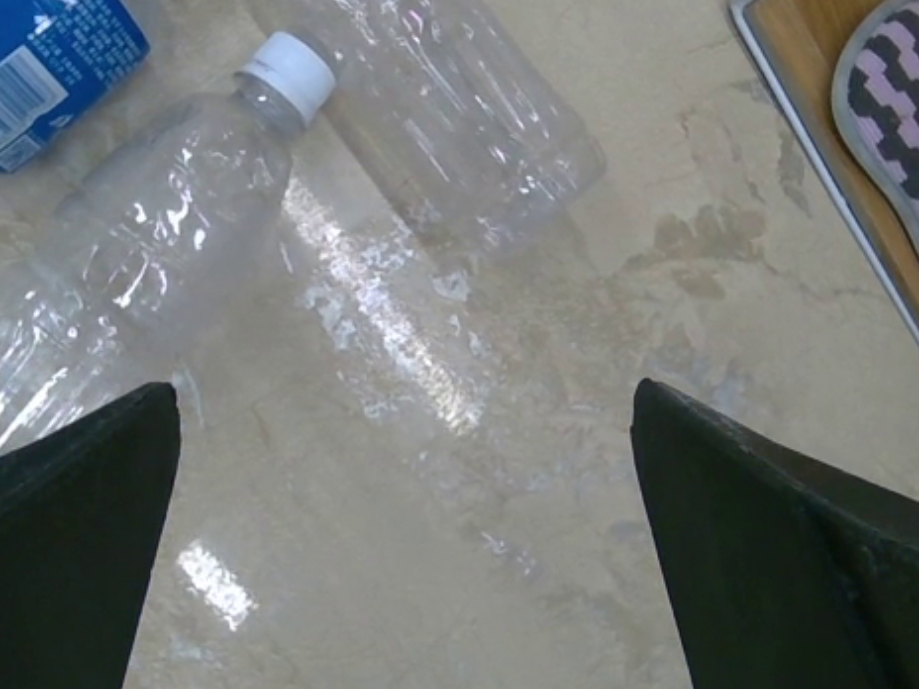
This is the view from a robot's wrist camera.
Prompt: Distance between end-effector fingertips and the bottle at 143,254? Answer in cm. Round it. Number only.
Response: 15

